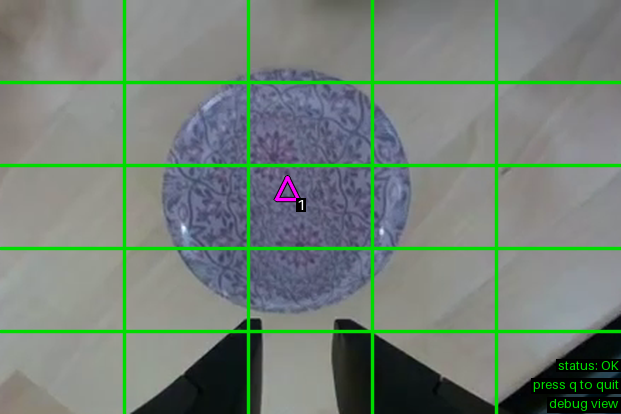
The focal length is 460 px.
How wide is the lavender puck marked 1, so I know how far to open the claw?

63 mm

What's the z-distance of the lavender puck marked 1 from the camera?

118 mm

